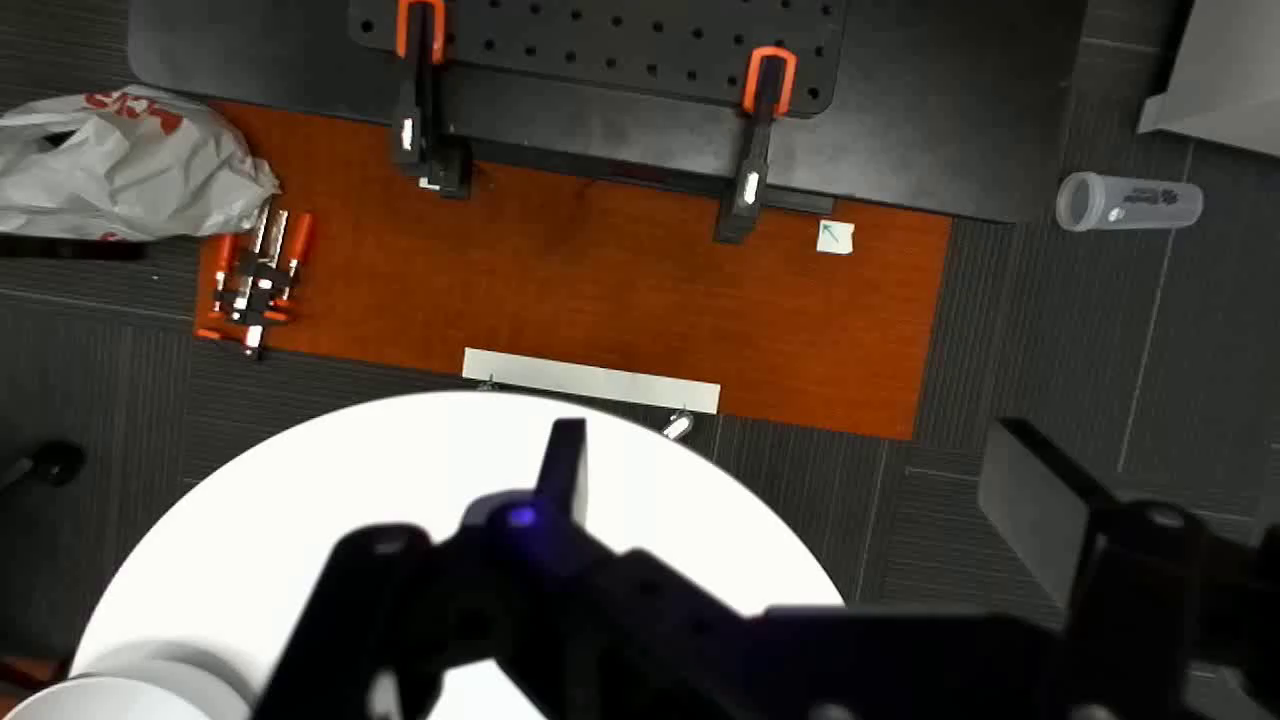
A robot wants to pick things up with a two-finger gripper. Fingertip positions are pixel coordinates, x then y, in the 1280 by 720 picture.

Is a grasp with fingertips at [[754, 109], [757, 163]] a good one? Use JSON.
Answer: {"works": false, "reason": "too_narrow"}

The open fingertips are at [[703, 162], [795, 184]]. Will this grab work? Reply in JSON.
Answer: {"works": true}

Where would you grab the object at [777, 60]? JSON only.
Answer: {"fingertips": [[730, 131], [781, 142]]}

